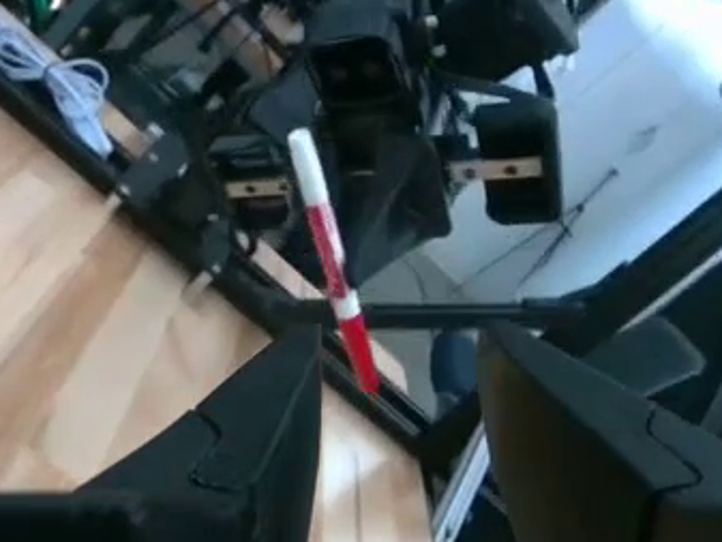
closer one? the spot at pixel (515, 442) / the spot at pixel (157, 217)
=> The spot at pixel (515, 442)
closer one? the spot at pixel (352, 198) / the spot at pixel (652, 26)
=> The spot at pixel (352, 198)
closer one? the spot at pixel (183, 253) / the spot at pixel (238, 390)
=> The spot at pixel (238, 390)
What's the depth of the spot at pixel (11, 48) in this frame in cm?
=> 61.5 centimeters
Estimate, in the real 3D scene, the distance from the spot at pixel (352, 198) to the spot at pixel (515, 442). (in cm)
=> 25.3 centimeters
